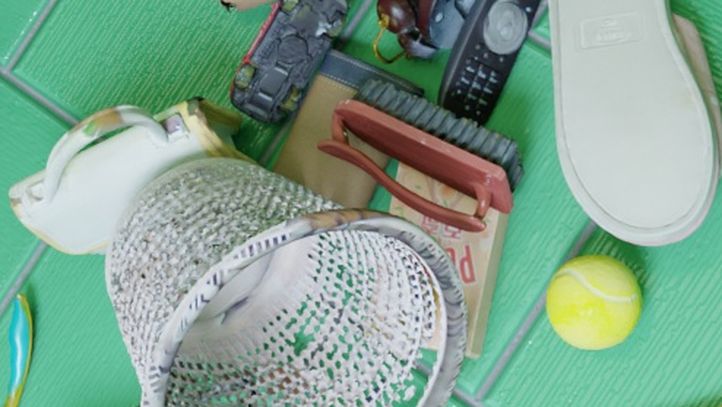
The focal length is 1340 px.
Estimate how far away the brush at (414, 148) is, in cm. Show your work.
Edge pixels: (333, 114), (513, 200)
True size across the view ≈ 14.1 cm
Size in pixels = √((513 - 333)² + (200 - 114)²) = 199 px
Depth = focal length · true size / size in pixels = 1340 · 14.1 / 199 = 94.9 cm
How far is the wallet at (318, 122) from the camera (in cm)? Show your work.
Edge pixels: (376, 68), (316, 193)
True size across the view ≈ 10.5 cm
Size in pixels = √((376 - 316)² + (193 - 68)²) = 139 px
Depth = focal length · true size / size in pixels = 1340 · 10.5 / 139 = 101.2 cm
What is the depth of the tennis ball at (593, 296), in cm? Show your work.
Edge pixels: (545, 302), (642, 302)
True size across the view ≈ 6.7 cm
Size in pixels = 642 - 545 = 97 px
Depth = focal length · true size / size in pixels = 1340 · 6.7 / 97 = 92.6 cm
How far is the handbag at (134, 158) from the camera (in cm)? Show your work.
Edge pixels: (27, 228), (223, 107)
True size across the view ≈ 16.8 cm
Size in pixels = √((223 - 27)² + (228 - 107)²) = 230 px
Depth = focal length · true size / size in pixels = 1340 · 16.8 / 230 = 97.9 cm
